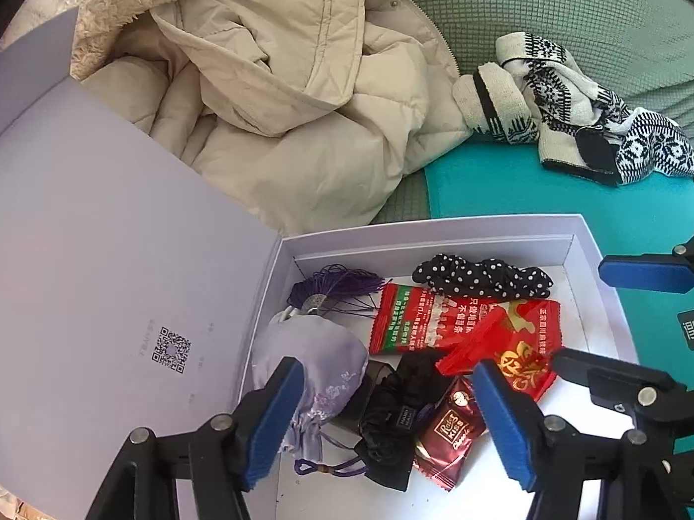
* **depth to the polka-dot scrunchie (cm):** 24
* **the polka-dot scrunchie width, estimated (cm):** 3
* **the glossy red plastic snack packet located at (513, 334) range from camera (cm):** 18
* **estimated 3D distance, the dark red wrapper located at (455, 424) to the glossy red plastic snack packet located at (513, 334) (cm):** 7
